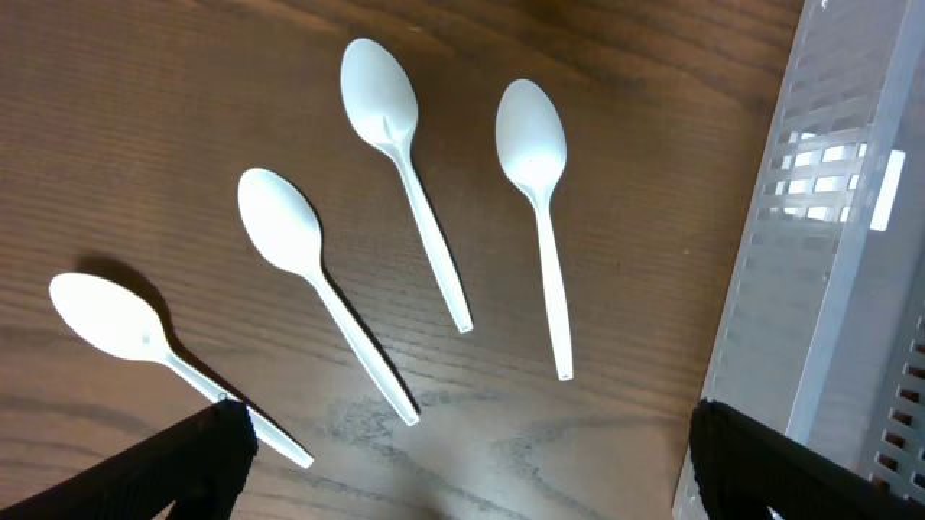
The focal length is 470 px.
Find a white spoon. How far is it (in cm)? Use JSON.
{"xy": [278, 215], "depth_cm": 25.7}
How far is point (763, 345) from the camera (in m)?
0.227
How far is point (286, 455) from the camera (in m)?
0.276
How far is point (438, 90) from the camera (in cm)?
25.4
